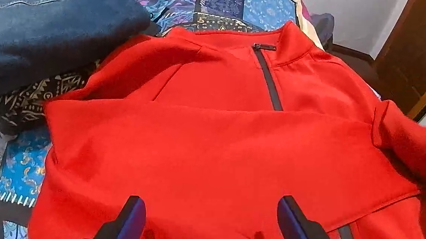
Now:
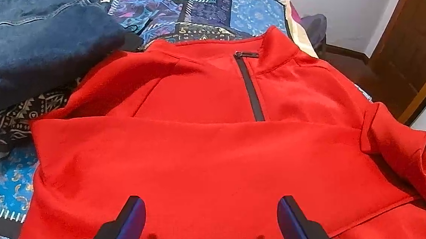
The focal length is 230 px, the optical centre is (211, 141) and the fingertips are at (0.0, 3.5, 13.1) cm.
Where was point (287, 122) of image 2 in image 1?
[303, 113]
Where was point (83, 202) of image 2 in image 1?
[97, 185]
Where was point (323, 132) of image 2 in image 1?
[337, 125]
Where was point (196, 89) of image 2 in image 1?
[216, 76]
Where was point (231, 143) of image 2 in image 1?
[248, 131]
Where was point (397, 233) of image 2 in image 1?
[404, 224]
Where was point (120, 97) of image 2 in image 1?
[141, 80]
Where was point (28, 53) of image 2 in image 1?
[48, 31]
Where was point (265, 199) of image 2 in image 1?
[275, 187]
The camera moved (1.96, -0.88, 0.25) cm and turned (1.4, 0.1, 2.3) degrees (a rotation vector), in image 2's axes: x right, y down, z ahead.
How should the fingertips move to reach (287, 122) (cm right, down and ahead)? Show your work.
Match in image 1: (303, 113)
Lens distortion: too large to triangulate
Estimated depth ≈ 24.9 cm
Right of the camera ≈ 8.5 cm
Down from the camera ≈ -2.1 cm
Offset = (right, down, depth) - fingertips = (8.5, -2.1, 24.9) - (0.0, 3.5, 13.1) = (8.5, -5.6, 11.8) cm
Between the fingers? no
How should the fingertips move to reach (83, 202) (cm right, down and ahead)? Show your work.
Match in image 1: (97, 185)
Lens distortion: too large to triangulate
Estimated depth ≈ 18.6 cm
Right of the camera ≈ -12.0 cm
Down from the camera ≈ 5.7 cm
Offset = (right, down, depth) - fingertips = (-12.0, 5.7, 18.6) - (0.0, 3.5, 13.1) = (-12.0, 2.2, 5.5) cm
Between the fingers? no
